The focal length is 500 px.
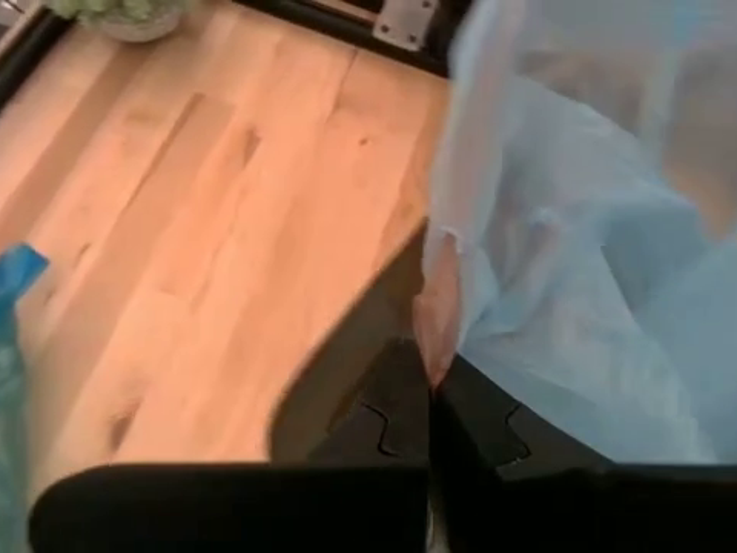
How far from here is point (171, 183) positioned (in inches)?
17.65

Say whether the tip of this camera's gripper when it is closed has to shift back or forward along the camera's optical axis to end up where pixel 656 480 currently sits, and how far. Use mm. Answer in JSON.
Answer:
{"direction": "back", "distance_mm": 75}

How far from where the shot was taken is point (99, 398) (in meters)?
0.376

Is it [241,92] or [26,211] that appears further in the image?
[241,92]

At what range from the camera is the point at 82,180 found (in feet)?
1.437

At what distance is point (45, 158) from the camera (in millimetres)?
441

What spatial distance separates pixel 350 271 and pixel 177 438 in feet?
0.629

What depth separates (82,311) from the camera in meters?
0.398

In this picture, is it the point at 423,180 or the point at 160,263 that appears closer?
the point at 160,263

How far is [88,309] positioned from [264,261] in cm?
14.3

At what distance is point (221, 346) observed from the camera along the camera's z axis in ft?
1.321

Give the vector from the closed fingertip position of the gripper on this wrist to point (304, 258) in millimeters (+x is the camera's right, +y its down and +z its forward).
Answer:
(-69, -35, 331)

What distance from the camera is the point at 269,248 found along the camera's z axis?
439mm

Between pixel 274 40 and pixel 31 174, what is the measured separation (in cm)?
26.4

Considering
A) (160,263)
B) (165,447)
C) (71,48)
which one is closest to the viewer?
(165,447)

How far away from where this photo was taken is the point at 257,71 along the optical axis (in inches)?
19.92

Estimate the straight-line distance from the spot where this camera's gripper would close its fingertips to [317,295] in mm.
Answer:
325

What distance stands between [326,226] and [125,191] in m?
0.178

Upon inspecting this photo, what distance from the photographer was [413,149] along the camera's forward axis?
49.7 centimetres

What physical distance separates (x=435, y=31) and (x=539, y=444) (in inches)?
21.07

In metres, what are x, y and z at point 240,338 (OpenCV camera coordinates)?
(-0.104, 0.051, 0.407)

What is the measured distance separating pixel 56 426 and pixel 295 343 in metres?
0.183

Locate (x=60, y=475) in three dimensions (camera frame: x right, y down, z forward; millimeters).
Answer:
(-219, 142, 355)

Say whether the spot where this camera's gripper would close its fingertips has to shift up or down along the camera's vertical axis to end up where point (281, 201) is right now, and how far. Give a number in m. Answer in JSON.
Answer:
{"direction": "up", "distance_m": 0.088}

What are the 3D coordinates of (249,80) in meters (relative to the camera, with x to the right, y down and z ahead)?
(-0.119, -0.195, 0.500)

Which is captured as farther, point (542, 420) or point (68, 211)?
point (68, 211)

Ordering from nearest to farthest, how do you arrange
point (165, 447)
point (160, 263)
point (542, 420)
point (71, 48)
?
point (542, 420), point (165, 447), point (160, 263), point (71, 48)
